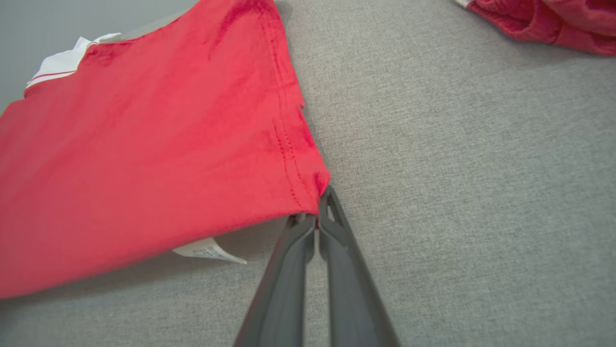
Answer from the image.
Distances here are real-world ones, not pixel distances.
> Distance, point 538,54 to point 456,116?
about 83 millimeters
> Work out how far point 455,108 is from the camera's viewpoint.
about 161 millimeters
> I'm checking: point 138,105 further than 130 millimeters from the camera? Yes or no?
yes
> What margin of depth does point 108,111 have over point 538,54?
about 58 millimeters
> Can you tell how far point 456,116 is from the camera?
about 159 millimeters
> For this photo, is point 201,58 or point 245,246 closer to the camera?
point 245,246
